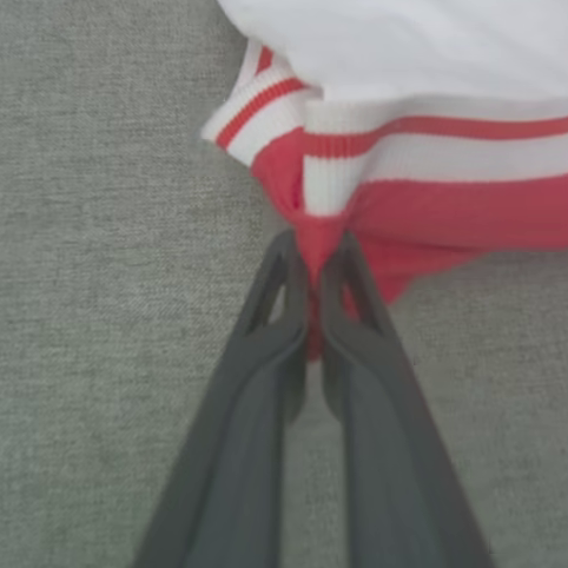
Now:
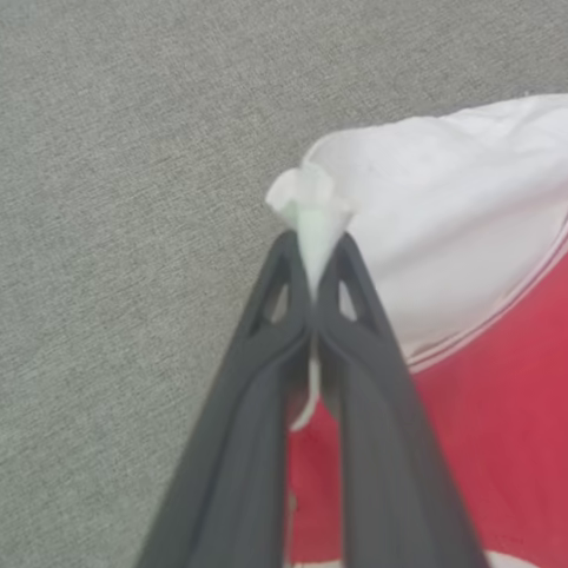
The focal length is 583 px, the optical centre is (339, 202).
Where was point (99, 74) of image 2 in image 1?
out of view
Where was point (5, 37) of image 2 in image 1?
out of view
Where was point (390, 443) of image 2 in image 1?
on the gripper
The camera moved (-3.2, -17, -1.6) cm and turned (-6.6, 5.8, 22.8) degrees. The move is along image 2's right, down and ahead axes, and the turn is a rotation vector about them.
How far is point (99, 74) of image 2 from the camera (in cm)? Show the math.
Same point in image 1: out of view, so can't triangulate
Depth ≈ 27.7 cm
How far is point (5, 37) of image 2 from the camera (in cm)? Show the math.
Same point in image 1: out of view, so can't triangulate
Depth ≈ 29.3 cm
